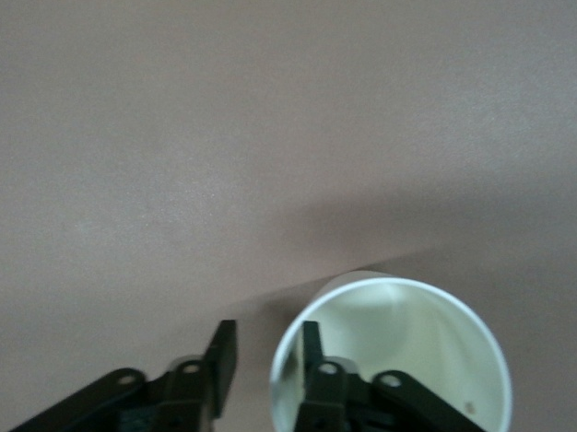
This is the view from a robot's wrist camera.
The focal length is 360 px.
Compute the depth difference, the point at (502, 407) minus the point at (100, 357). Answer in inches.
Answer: -3 inches.
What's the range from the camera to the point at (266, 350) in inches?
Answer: 8 inches.
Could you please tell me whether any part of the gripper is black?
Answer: Yes, the gripper's fingers are black.
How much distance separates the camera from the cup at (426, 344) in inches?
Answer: 7 inches.
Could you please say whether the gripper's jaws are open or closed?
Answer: Open, spread apart
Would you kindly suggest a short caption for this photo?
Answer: White cup against a plain greyish surface
